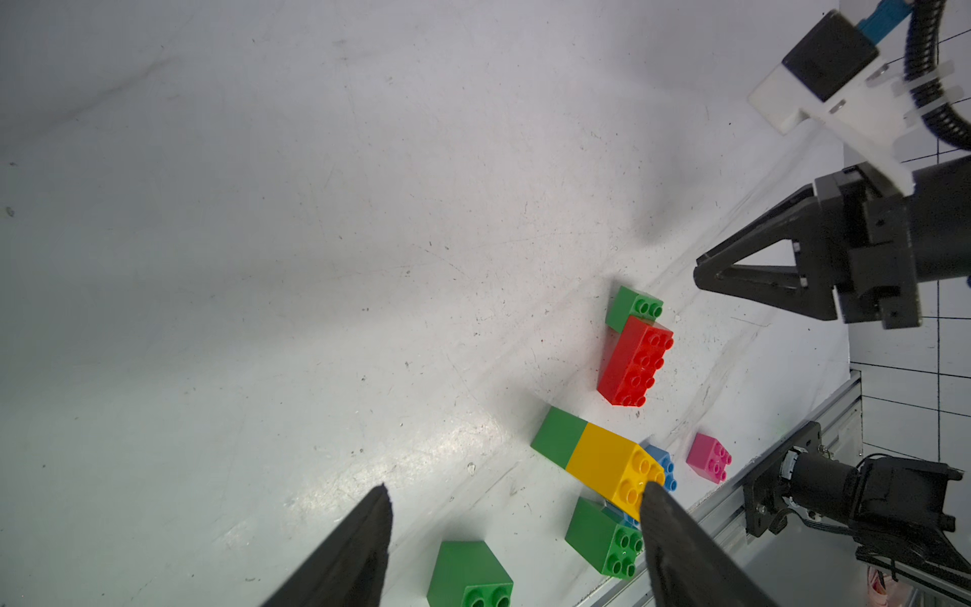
Operator: Which of these two is farther away from the gripper's fingertips: the attached green cube seen at (561, 431) or the small green studded cube seen at (632, 304)? Return JSON.
Robot: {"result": "small green studded cube"}
Operator: If the goal is clearance from the yellow lego brick seen at (612, 464), is the correct sideways move for the gripper right or left? Return JSON.
Robot: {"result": "left"}
Operator: If the yellow lego brick seen at (612, 464) is your reference, is the small green studded cube seen at (632, 304) up or down in this image? Return JSON.
Robot: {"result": "up"}
